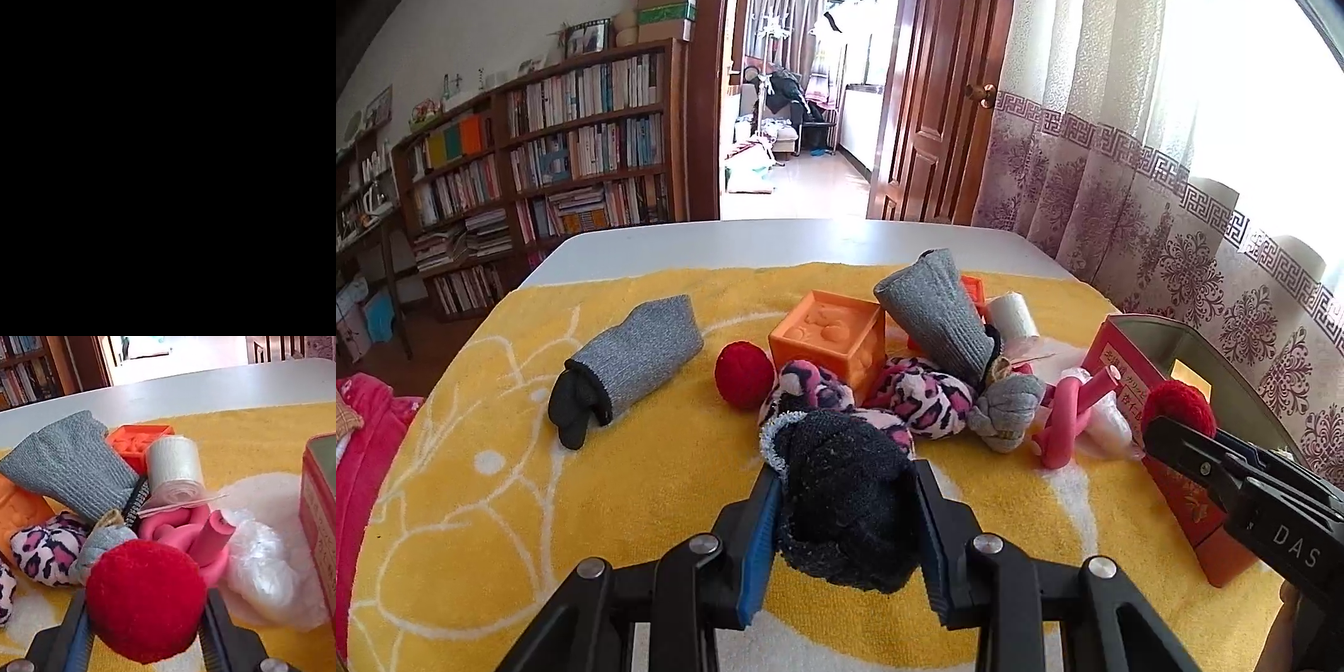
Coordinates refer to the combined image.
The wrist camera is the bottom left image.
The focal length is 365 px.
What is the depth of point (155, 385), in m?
0.554
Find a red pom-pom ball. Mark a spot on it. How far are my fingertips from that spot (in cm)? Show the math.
Where the fingertips would meet: at (147, 606), depth ≈ 12.9 cm
Red pom-pom ball: at (145, 598), depth ≈ 10.5 cm
Forward = object depth − fingertip depth = 10.5 − 12.9 = -2.4 cm
Right of the fingertips ≈ -0.1 cm
Down from the fingertips ≈ -0.9 cm
Total distance = √(forward² + right² + down²) = √((-2.4)² + (-0.1)² + (-0.9)²) = 2.6 cm
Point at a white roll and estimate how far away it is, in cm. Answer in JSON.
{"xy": [173, 461], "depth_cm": 24.9}
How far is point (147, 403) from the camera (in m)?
0.498
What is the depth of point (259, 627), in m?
0.191
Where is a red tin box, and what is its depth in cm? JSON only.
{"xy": [330, 570], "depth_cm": 18.1}
